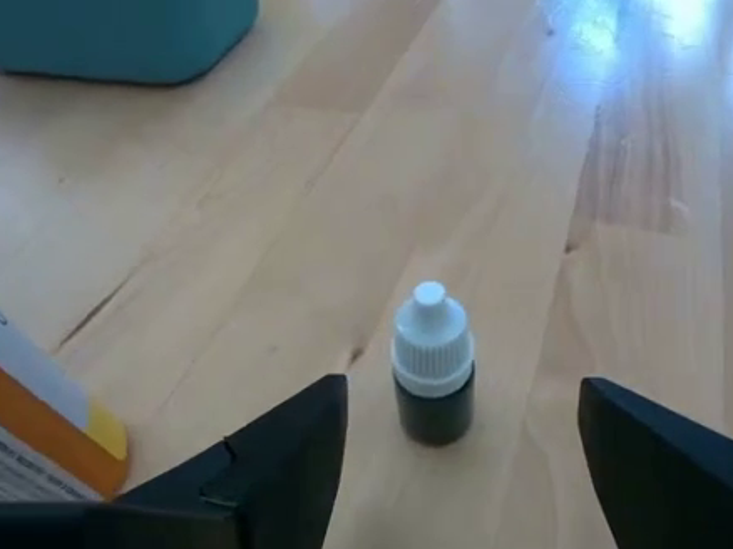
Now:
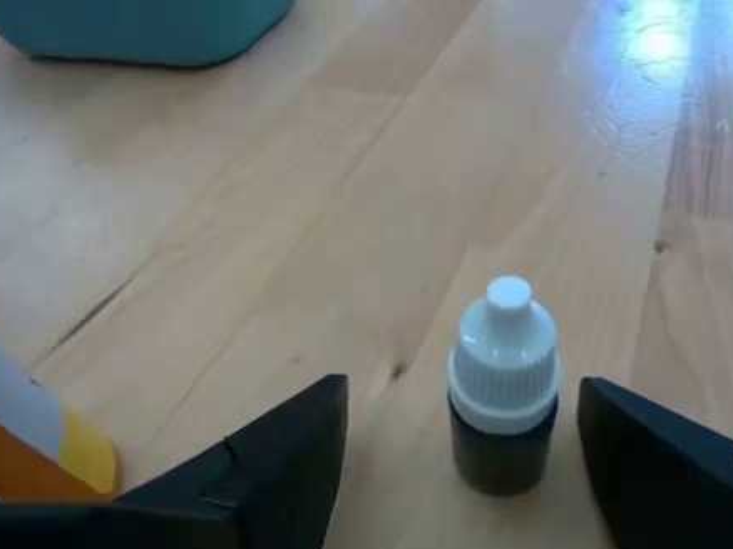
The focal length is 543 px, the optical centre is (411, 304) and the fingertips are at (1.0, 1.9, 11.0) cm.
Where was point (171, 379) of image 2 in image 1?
[168, 367]
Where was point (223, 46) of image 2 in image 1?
[191, 64]
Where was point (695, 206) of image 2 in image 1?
[599, 213]
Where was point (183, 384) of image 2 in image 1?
[178, 371]
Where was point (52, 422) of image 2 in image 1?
[82, 403]
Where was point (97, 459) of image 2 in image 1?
[114, 434]
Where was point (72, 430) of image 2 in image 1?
[96, 413]
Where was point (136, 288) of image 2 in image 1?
[131, 289]
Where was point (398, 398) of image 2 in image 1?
[357, 375]
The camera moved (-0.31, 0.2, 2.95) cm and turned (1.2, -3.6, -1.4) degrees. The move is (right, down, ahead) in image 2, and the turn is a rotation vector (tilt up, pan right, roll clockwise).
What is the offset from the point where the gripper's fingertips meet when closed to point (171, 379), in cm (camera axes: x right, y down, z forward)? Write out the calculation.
In image 1: (168, 367)
Lens distortion: small
With the camera's turn undone = (168, 367) rotated by (-1.2, 3.6, 1.4) degrees = (206, 371)
Shift in x = 206 - 171 = 35 px
Pixels from centre = 206 - 411 = -205 px
Depth = (focal length * move right - pixels from centre * move ahead) / shift = (543 * (-0.31) - (-205) * 2.95) / 35 = (-168.33 - (-604.75)) / 35 = 436.42 / 35 = 12.5 cm
Right of the camera = (x - centre x) * depth / focal length = (171 - 411) * 12.5 / 543 = -5.5 cm
Down from the camera = (y - centre y) * depth / focal length = (379 - 304) * 12.5 / 543 = 1.7 cm
From the fingertips = (right, down, depth) - fingertips = (-5.5, 1.7, 12.5) - (1.0, 1.9, 11.0) = (-6.5, -0.2, 1.5) cm
Would the fingertips close on that exact spot? no
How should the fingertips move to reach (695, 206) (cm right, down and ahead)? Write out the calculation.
In image 1: (599, 213)
Lens distortion: small
With the camera's turn undone = (599, 213) rotated by (-1.2, 3.6, 1.4) degrees = (640, 228)
Shift in x = 640 - 695 = -55 px
Pixels from centre = 640 - 411 = 229 px
Depth = (focal length * move right - pixels from centre * move ahead) / shift = (543 * (-0.31) - 229 * 2.95) / (-55) = (-168.33 - 675.55) / (-55) = -843.88 / (-55) = 15.3 cm
Right of the camera = (x - centre x) * depth / focal length = (695 - 411) * 15.3 / 543 = 8.0 cm
Down from the camera = (y - centre y) * depth / focal length = (206 - 304) * 15.3 / 543 = -2.8 cm
From the fingertips = (right, down, depth) - fingertips = (8.0, -2.8, 15.3) - (1.0, 1.9, 11.0) = (7.0, -4.7, 4.3) cm
Would the fingertips close on that exact spot? no
